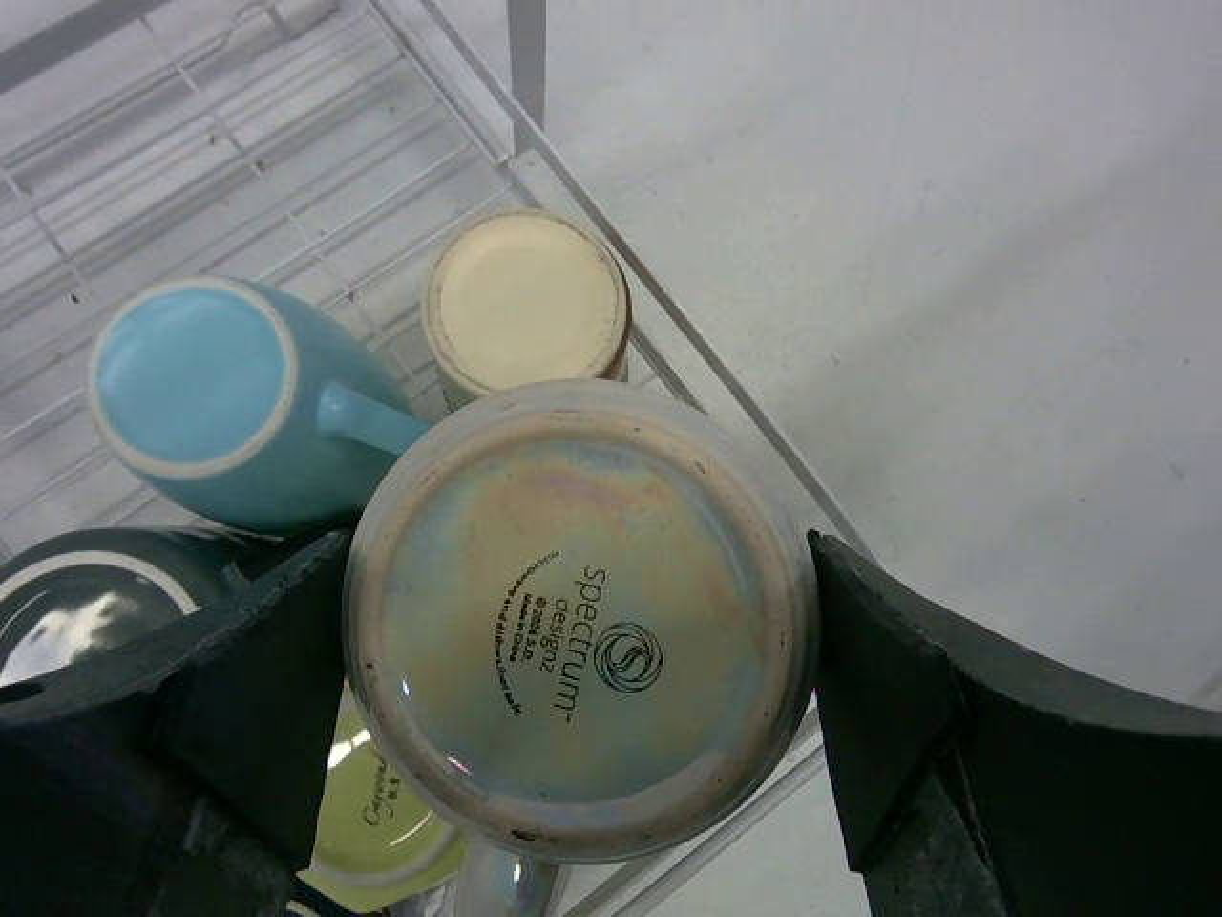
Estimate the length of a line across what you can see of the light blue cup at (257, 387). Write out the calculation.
Physical size ≈ 6.8 cm
Opposite edges: (169, 496), (320, 311)
Apparent size = √((320 - 169)² + (496 - 311)²) = 239 px
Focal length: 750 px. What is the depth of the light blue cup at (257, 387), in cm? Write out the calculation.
Distance = focal length × physical size / apparent size = 750 × 6.8 / 239 = 21.3 cm
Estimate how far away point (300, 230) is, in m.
0.361
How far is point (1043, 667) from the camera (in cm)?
8.4
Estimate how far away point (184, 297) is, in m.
0.203
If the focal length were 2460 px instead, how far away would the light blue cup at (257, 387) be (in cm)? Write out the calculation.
Distance = focal length × physical size / apparent size = 2460 × 6.8 / 239 = 70.0 cm
